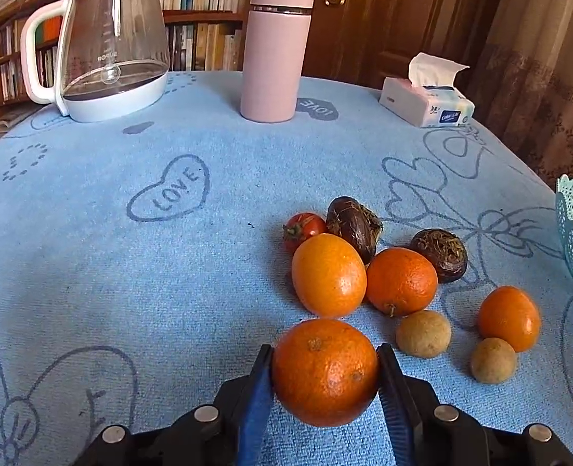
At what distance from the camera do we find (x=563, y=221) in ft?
0.67

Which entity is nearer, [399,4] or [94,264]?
[94,264]

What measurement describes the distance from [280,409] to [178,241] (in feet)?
0.38

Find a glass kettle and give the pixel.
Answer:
[108,58]

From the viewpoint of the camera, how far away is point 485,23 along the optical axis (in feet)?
2.86

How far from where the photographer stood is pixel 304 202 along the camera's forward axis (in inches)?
9.10

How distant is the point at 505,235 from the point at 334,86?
345 mm

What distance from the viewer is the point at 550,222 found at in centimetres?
27.3

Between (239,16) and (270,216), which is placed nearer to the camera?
(270,216)

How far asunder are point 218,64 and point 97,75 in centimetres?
88.9

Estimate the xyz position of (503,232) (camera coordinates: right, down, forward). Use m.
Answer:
(0.193, -0.006, 0.240)

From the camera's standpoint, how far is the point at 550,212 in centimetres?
29.1

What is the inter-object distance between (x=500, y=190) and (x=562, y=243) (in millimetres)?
102

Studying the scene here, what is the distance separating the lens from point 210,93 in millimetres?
385

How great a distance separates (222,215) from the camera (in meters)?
0.21

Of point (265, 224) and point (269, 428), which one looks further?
point (265, 224)

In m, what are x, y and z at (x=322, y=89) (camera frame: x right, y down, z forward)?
(0.048, -0.216, 0.445)

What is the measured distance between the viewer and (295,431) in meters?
0.11
